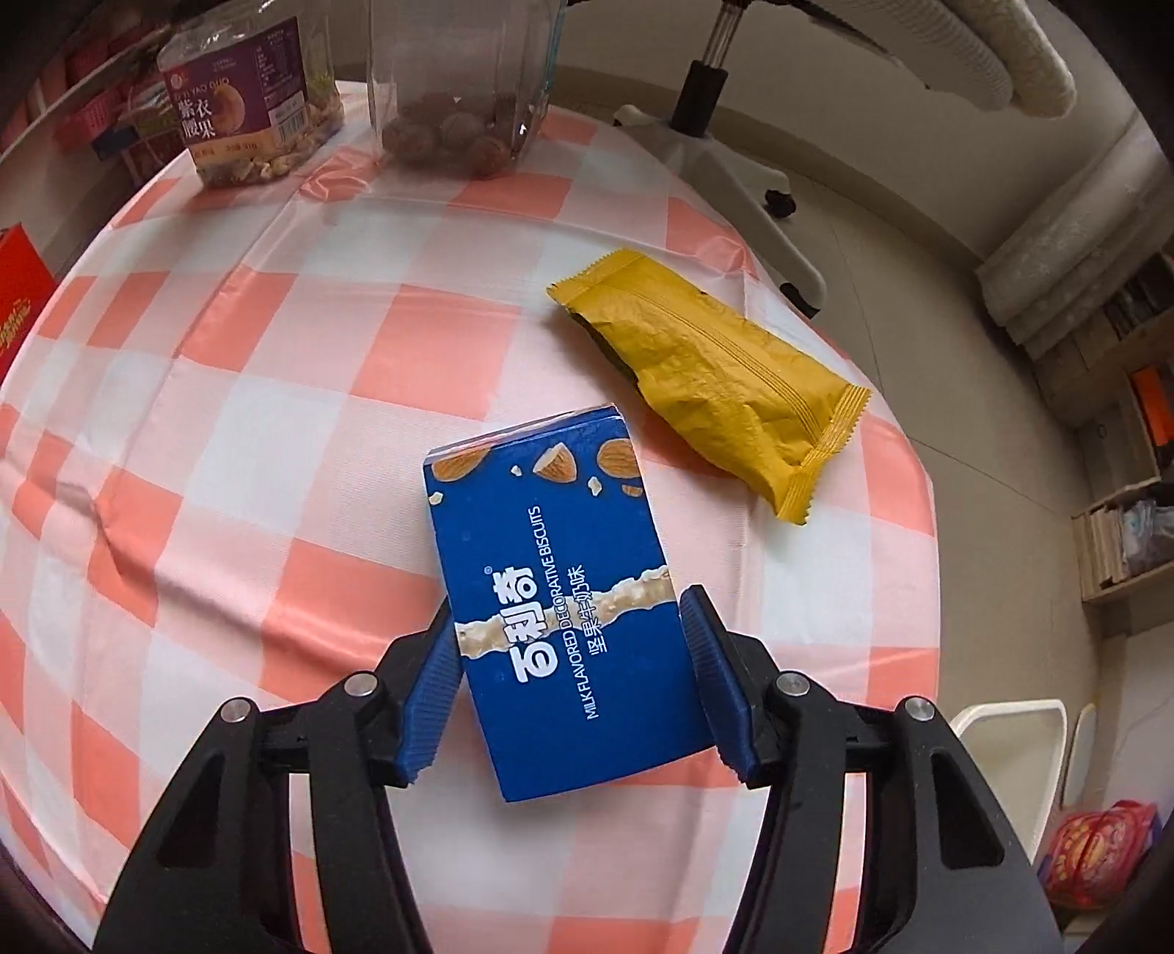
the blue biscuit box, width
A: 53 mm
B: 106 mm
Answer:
A
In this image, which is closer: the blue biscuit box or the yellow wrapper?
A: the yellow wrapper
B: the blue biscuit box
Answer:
B
